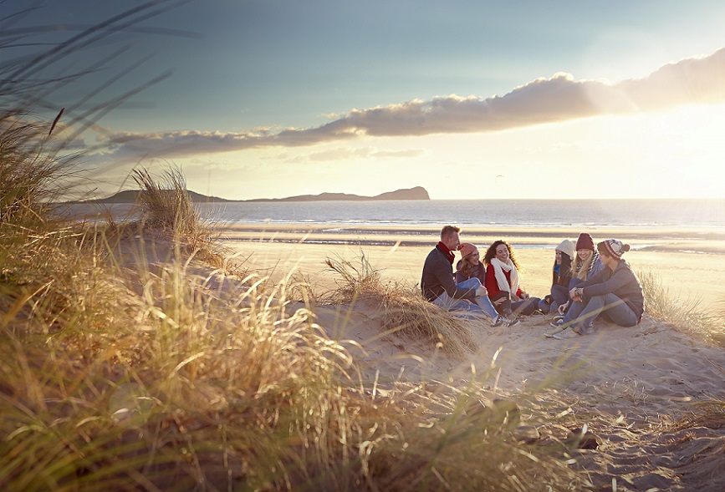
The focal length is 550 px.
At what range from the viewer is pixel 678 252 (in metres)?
25.2

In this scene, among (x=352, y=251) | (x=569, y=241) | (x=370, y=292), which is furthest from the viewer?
(x=352, y=251)

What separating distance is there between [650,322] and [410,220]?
6241 centimetres

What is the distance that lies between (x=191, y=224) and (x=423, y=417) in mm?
5218

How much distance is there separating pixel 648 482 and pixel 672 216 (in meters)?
85.8

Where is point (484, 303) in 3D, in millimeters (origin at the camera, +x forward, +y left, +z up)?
(9336, -2072, -979)

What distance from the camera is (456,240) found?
354 inches

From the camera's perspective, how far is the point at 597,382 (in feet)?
22.1

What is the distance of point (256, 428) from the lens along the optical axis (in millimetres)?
2527

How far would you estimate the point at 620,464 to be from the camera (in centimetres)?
424

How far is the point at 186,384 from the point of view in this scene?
2.68 metres

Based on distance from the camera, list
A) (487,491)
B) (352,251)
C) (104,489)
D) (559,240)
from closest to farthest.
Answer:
(104,489), (487,491), (352,251), (559,240)

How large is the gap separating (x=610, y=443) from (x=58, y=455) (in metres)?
4.24

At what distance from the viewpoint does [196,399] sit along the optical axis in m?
2.61

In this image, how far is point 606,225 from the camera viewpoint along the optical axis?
52.2m

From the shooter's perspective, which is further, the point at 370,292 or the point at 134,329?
the point at 370,292

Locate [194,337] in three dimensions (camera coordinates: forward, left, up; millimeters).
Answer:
(2908, 889, -486)

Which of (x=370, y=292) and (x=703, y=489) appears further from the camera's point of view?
(x=370, y=292)

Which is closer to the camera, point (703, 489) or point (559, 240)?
point (703, 489)

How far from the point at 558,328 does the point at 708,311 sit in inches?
150

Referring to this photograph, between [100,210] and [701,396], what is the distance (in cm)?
761

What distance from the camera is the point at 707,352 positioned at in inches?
320

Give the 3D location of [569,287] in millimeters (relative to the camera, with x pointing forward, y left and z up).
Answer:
(9773, -3685, -743)
